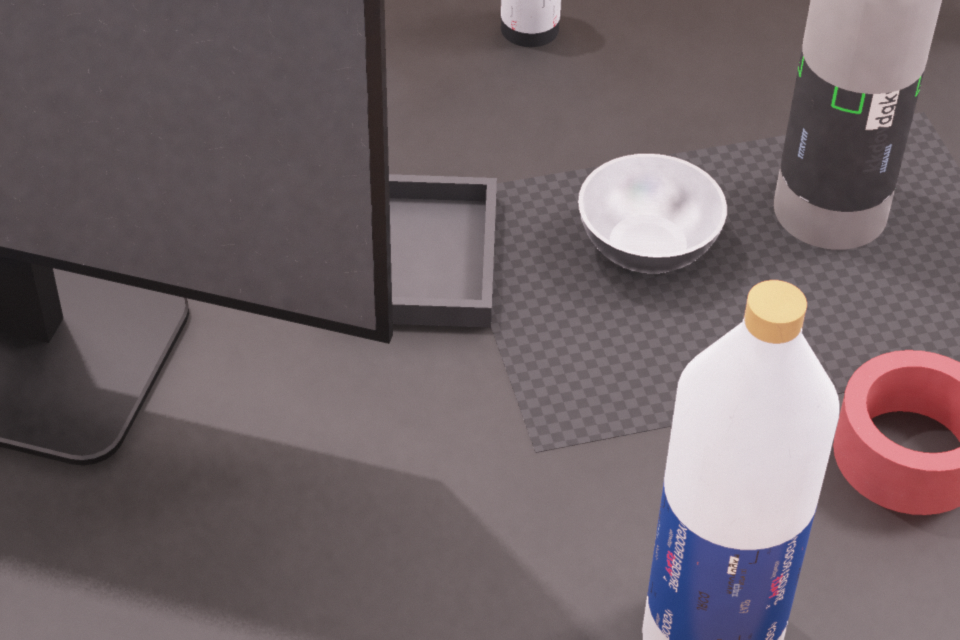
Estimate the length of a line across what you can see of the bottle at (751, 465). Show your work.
True size ~ 8.6 cm
Endpoints: (668, 453), (823, 476)
Size in the image = sqrt((823 - 668)**2 + (476 - 453)**2) = 157 px
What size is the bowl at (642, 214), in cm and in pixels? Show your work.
True size ~ 10.8 cm
Endpoints: (580, 214), (725, 214)
Size in the image = 725 - 580 = 145 px
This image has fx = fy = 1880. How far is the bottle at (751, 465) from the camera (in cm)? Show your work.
Depth = focal length * true size / size in the image = 1880 * 8.6 / 157 = 103.0 cm
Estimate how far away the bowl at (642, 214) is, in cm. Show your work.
Depth = focal length * true size / size in the image = 1880 * 10.8 / 145 = 140.0 cm
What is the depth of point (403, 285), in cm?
139.1
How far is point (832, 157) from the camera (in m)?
1.363
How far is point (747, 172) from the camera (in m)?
1.484
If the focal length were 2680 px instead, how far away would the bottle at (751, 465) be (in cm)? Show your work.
Depth = focal length * true size / size in the image = 2680 * 8.6 / 157 = 146.8 cm
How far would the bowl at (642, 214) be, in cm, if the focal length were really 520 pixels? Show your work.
Depth = focal length * true size / size in the image = 520 * 10.8 / 145 = 38.7 cm
